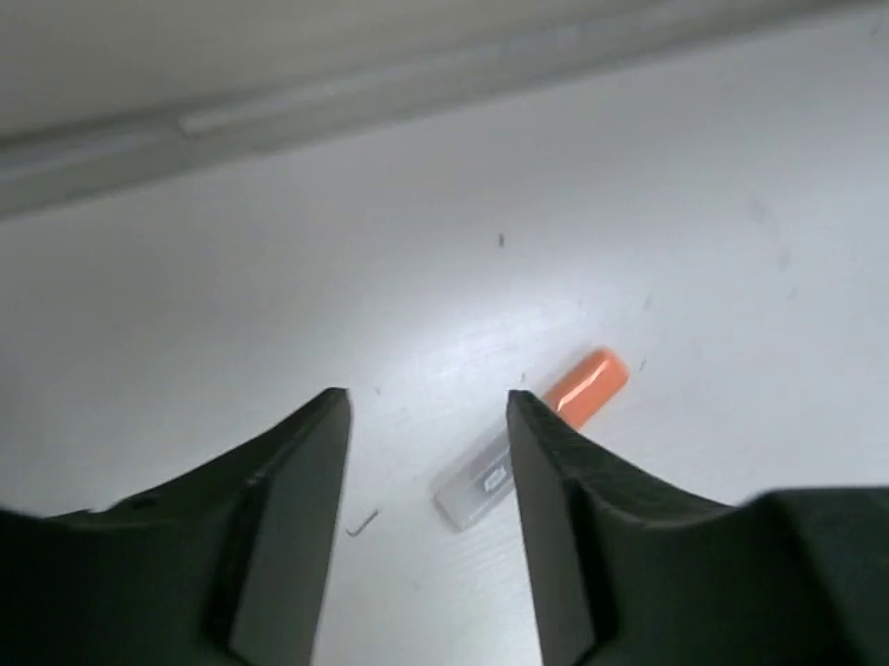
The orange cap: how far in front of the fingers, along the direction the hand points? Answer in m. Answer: 0.078 m
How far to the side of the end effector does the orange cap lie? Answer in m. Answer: 0.083 m to the right
